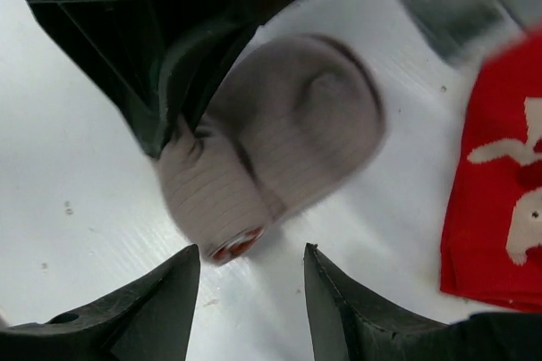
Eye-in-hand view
1. The sock at pixel (x=491, y=250) - right of the hand or not?
yes
2. How much space is there between your fingertips and the grey-beige ribbed fabric roll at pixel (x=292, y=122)? I need it in meters.
about 0.073 m
3. At what distance from the camera does the sock at pixel (x=491, y=250) appear? I need it in meters.
about 0.158 m
